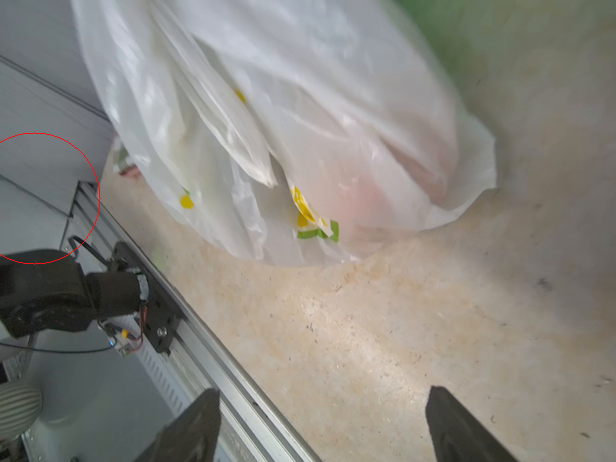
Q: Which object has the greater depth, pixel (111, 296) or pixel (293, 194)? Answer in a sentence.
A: Pixel (111, 296) is farther.
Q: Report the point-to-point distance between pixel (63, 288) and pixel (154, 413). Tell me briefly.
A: Somewhere around 8.8 inches.
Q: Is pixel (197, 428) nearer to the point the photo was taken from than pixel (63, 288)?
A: Yes.
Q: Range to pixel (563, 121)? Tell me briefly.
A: 6.5 inches from the camera.
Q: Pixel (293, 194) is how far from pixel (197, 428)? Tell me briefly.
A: Close to 4.2 inches.
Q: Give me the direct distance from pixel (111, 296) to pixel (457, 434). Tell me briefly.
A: Close to 16.8 inches.
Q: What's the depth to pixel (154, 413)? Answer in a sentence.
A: That's 15.8 inches.
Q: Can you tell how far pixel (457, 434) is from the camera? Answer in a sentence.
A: The depth is 2.7 inches.
